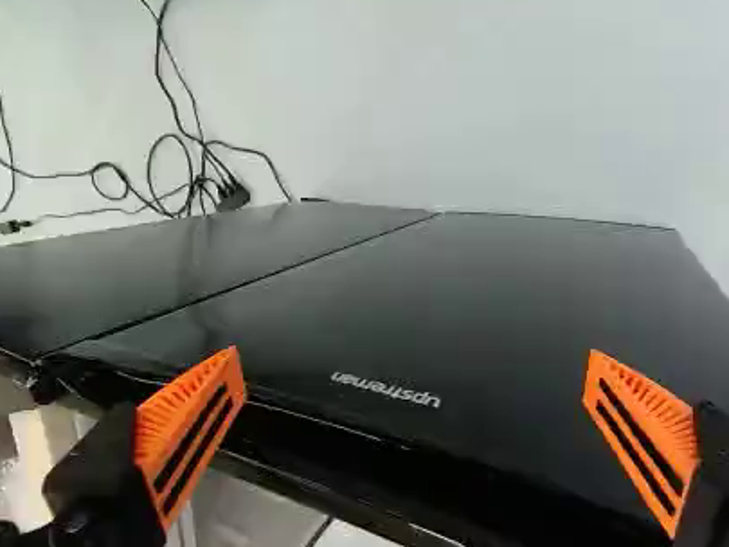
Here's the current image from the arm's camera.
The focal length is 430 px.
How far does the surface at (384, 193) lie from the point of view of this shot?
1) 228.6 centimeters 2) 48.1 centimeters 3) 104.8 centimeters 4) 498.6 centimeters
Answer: 3
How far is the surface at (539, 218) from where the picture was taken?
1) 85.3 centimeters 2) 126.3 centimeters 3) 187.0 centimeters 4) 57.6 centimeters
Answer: 1
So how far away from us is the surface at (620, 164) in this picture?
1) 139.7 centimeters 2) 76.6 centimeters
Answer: 2
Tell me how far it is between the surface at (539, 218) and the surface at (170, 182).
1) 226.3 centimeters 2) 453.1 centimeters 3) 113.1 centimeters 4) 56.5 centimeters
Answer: 3
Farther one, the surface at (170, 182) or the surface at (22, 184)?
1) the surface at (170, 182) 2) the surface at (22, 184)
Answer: 2
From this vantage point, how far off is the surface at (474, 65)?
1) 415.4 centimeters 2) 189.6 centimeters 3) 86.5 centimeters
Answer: 3
